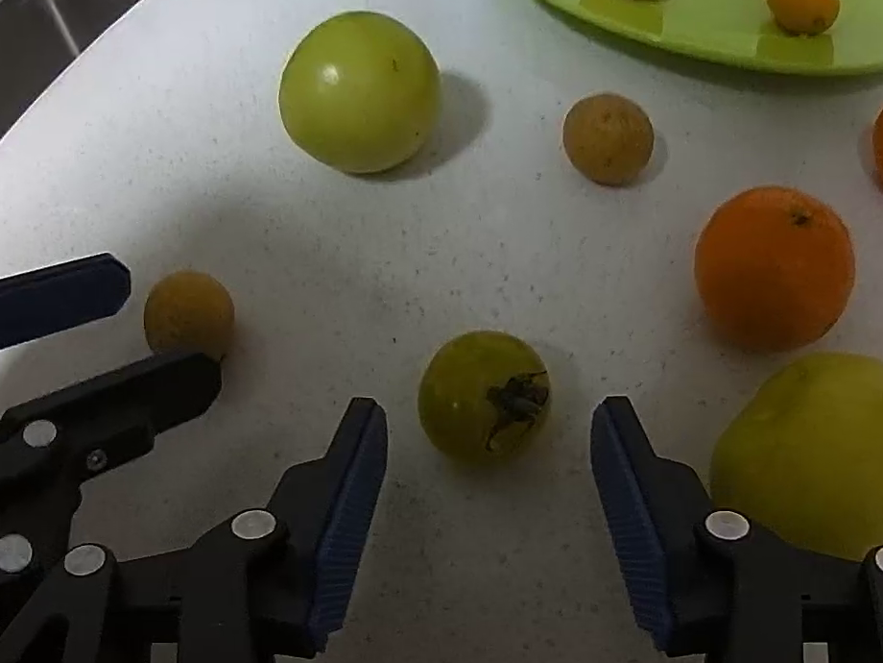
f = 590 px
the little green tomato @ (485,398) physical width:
0.03 meters
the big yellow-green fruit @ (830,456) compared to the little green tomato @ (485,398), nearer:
The big yellow-green fruit
